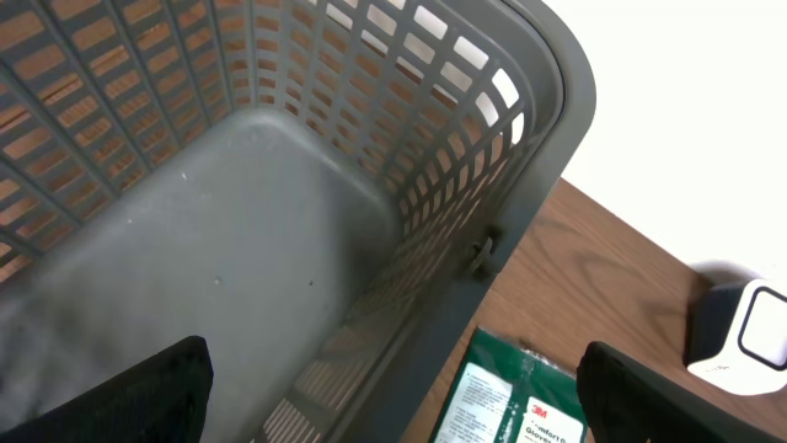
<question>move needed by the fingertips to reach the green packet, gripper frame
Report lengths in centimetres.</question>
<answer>right 11.7cm, then down 26.8cm, then forward 21.1cm</answer>
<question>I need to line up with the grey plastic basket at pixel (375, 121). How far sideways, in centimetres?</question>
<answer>left 2.0cm</answer>
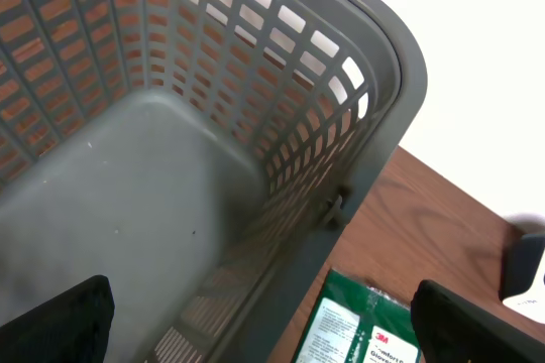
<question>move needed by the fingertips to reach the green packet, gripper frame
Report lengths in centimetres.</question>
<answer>right 11.7cm, then down 27.0cm, then forward 20.8cm</answer>
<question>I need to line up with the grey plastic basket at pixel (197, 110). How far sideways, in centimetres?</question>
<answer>left 9.2cm</answer>
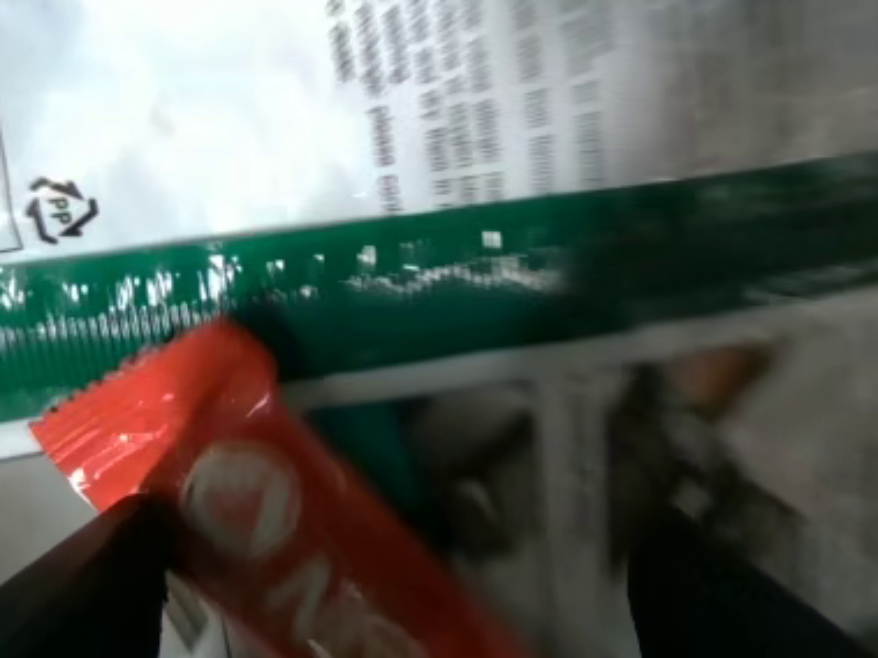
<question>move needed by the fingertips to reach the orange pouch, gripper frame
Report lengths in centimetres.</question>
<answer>left 1.2cm, then down 0.2cm, then back 0.1cm</answer>
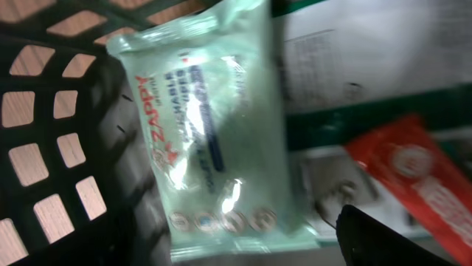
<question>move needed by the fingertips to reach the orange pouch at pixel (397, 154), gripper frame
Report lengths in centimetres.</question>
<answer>right 7.4cm, then up 1.5cm, then forward 2.4cm</answer>
